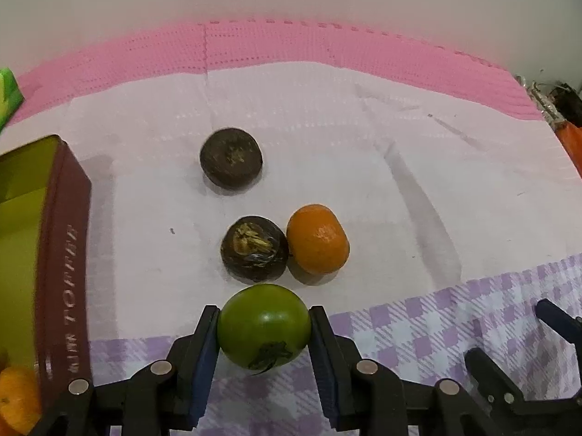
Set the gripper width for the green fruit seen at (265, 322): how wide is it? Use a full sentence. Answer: The breadth of the green fruit seen at (265, 322) is about 3.6 cm.
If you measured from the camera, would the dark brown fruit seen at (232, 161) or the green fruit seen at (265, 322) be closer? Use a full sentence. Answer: From the camera's viewpoint, the closer of the dark brown fruit seen at (232, 161) and the green fruit seen at (265, 322) is the green fruit.
